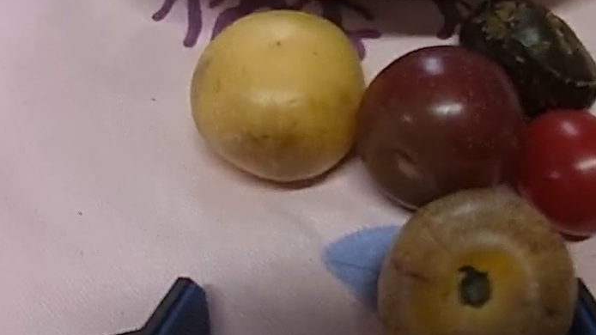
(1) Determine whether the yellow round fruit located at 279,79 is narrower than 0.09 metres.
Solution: Yes.
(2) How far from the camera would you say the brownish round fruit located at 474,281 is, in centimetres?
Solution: 9.3 centimetres.
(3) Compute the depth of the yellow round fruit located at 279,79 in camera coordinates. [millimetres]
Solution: 119 millimetres.
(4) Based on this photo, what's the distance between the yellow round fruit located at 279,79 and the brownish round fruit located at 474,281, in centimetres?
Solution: 6.2 centimetres.
